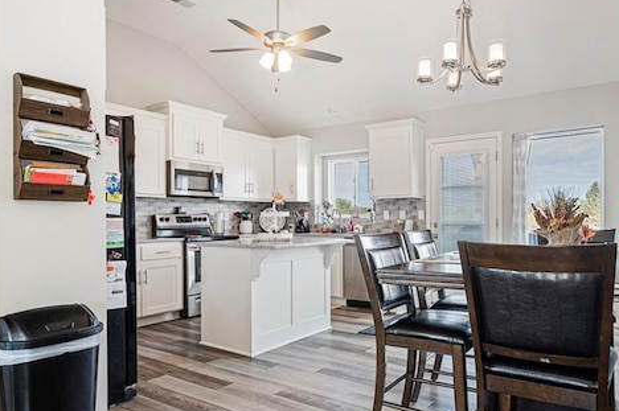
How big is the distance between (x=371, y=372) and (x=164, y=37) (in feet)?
15.6

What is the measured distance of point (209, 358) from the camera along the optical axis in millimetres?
3511

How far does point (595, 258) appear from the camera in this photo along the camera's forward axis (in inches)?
48.2

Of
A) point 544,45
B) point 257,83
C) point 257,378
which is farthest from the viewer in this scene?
point 257,83

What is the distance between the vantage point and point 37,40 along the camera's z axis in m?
2.35

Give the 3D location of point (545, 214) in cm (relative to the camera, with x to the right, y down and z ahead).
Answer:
(122, 5, 216)

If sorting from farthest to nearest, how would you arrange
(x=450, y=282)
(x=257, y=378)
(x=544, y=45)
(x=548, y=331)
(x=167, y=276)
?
(x=167, y=276) > (x=544, y=45) > (x=257, y=378) > (x=450, y=282) > (x=548, y=331)

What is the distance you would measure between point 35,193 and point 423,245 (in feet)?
7.16

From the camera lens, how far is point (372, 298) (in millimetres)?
2095

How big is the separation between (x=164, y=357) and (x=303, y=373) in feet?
4.01

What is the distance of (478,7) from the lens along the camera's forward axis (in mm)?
3901

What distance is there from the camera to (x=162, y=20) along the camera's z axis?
17.3ft

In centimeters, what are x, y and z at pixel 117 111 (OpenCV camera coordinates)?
(-195, -95, 476)

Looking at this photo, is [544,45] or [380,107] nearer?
[544,45]

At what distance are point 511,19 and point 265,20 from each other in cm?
253

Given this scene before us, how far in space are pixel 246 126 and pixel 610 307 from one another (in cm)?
596

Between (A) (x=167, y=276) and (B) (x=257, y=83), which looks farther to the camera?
(B) (x=257, y=83)

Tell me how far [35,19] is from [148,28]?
3.40 meters

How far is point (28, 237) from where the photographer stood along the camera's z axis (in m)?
2.29

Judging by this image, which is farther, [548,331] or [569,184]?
[569,184]

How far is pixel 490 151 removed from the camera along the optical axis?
488cm

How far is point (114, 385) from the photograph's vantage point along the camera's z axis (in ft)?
8.72

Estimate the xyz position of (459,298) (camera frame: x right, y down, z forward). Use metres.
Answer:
(0.98, 0.61, 2.76)
